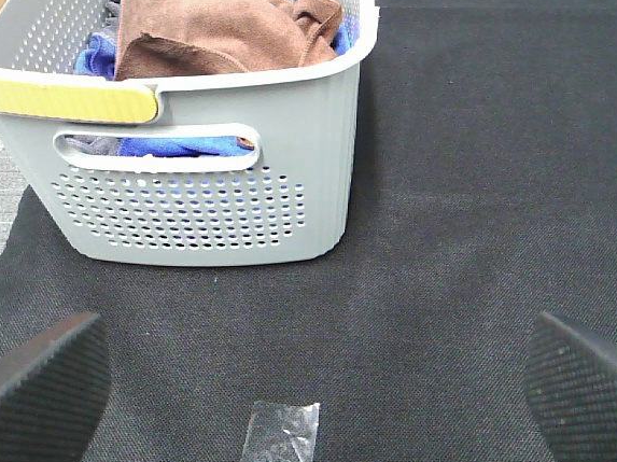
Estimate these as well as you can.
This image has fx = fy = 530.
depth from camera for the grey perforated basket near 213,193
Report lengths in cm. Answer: 35.2 cm.
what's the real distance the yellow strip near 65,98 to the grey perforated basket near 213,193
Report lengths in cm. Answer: 10.5 cm.
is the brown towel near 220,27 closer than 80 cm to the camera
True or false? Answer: True.
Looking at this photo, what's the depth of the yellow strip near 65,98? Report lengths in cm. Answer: 28.5 cm.
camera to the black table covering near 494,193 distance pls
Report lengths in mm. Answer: 476 mm.
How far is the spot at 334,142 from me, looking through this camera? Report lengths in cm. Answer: 33.4 cm.
